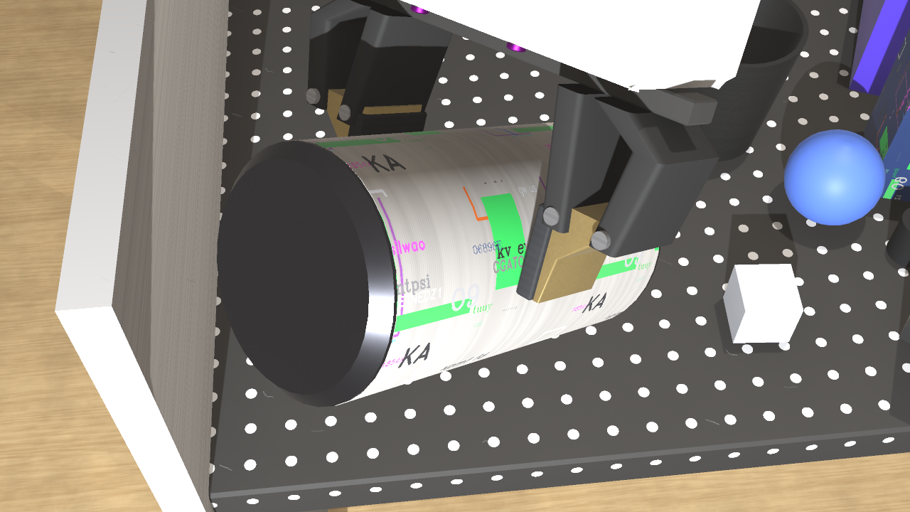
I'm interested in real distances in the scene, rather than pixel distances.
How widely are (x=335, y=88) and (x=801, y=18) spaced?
39.7 centimetres

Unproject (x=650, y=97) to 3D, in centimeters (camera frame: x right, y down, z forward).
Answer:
(4.5, -3.7, 24.3)

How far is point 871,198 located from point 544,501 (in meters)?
0.790

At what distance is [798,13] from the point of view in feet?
2.023

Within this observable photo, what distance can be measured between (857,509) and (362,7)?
1.196 metres

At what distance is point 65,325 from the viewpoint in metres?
0.382

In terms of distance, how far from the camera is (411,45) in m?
0.298

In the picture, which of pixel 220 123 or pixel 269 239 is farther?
pixel 220 123

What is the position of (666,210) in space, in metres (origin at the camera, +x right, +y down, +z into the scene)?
(0.051, -0.011, 0.250)

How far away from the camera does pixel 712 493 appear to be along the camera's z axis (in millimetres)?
1308

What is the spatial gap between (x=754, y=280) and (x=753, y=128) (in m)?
0.120

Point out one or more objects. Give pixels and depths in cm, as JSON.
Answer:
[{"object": "can", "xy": [395, 259], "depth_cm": 23.5}]

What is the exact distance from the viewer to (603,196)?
0.864 feet

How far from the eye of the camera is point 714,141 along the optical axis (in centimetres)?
65.0

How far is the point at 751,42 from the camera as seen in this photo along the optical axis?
656 millimetres

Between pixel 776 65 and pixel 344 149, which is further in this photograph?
pixel 776 65

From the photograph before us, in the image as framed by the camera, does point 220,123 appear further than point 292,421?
Yes

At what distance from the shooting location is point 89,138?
16.77 inches
